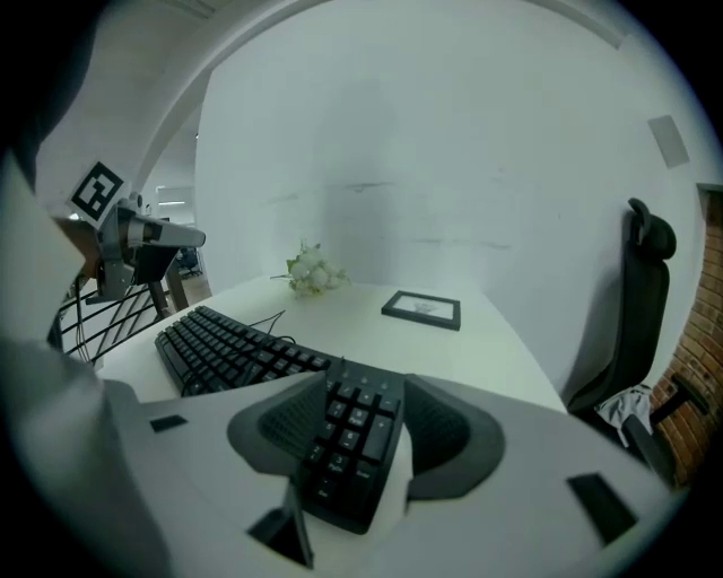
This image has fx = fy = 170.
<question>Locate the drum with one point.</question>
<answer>not visible</answer>
<question>If you measured straight from the keyboard at 226,344 to the spot at 464,158 with a ruler, what would you get? I need it in mm. Leave out the unit.</question>
<answer>637</answer>
